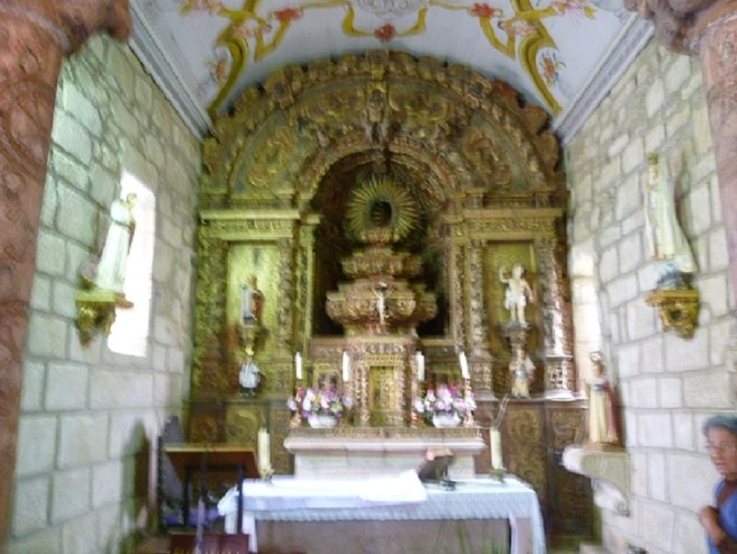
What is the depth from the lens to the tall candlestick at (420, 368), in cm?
727.7
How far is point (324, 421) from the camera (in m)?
6.988
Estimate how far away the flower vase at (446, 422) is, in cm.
693.0
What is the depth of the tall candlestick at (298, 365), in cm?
735.0
